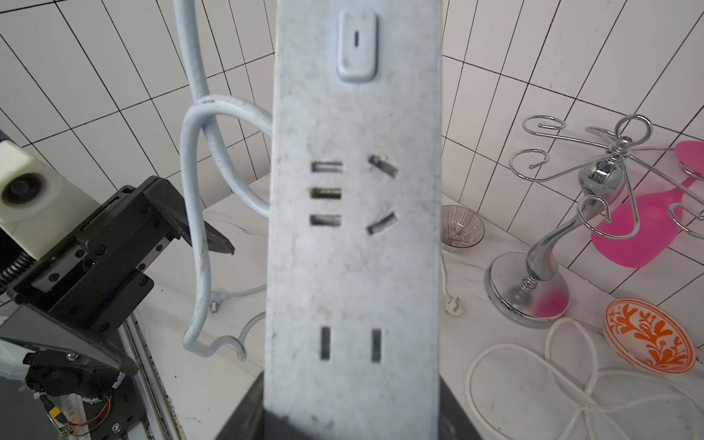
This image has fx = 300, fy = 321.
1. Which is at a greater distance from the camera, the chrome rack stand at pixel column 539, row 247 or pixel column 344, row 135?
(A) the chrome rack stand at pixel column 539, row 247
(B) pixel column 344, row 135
A
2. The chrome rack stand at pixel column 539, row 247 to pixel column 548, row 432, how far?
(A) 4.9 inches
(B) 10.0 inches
B
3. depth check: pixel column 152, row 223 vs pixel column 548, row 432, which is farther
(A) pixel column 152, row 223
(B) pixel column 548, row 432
B
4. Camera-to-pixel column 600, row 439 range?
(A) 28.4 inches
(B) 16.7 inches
B
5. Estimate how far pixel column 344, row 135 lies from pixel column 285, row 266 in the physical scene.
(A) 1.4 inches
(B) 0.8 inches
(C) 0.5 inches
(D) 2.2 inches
A
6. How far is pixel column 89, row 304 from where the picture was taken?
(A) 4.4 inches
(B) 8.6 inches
B
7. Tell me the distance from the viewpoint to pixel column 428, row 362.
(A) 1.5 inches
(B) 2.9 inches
B
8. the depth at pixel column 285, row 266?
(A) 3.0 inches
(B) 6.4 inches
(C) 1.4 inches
A
